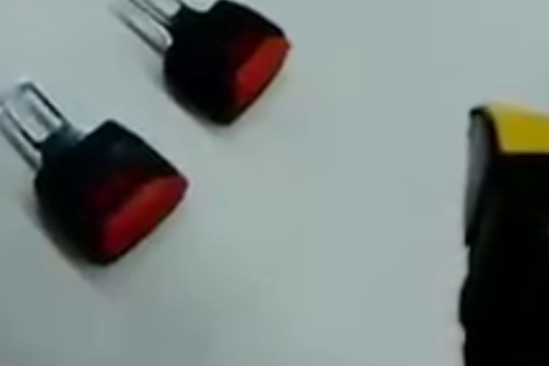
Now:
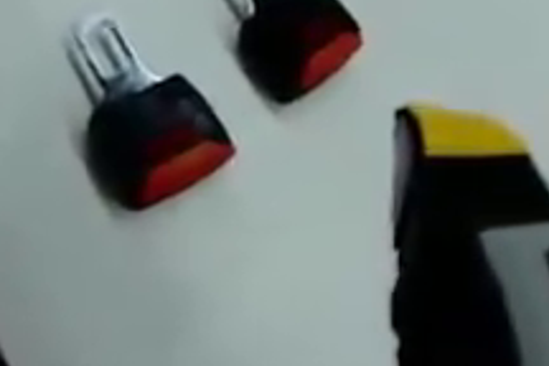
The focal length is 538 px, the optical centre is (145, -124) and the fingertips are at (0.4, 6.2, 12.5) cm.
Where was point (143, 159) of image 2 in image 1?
[97, 211]
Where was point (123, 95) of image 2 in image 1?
[60, 152]
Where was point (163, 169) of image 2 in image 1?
[119, 216]
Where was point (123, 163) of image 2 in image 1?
[78, 220]
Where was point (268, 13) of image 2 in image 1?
[186, 41]
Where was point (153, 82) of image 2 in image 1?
[87, 134]
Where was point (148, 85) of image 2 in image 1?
[82, 137]
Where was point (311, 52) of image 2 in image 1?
[239, 68]
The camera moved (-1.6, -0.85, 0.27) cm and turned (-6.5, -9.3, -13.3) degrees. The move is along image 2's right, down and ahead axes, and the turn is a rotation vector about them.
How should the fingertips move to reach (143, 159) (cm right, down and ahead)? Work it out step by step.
Same point in image 1: (97, 211)
Lens distortion: too large to triangulate
Estimated depth ≈ 18.5 cm
Right of the camera ≈ -0.1 cm
Down from the camera ≈ 10.8 cm
Offset = (right, down, depth) - fingertips = (-0.1, 10.8, 18.5) - (0.4, 6.2, 12.5) = (-0.5, 4.6, 6.0) cm
Between the fingers? no
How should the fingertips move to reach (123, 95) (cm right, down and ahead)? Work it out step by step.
Same point in image 1: (60, 152)
Lens distortion: too large to triangulate
Estimated depth ≈ 21.2 cm
Right of the camera ≈ -0.9 cm
Down from the camera ≈ 9.2 cm
Offset = (right, down, depth) - fingertips = (-0.9, 9.2, 21.2) - (0.4, 6.2, 12.5) = (-1.3, 3.0, 8.7) cm
Between the fingers? no
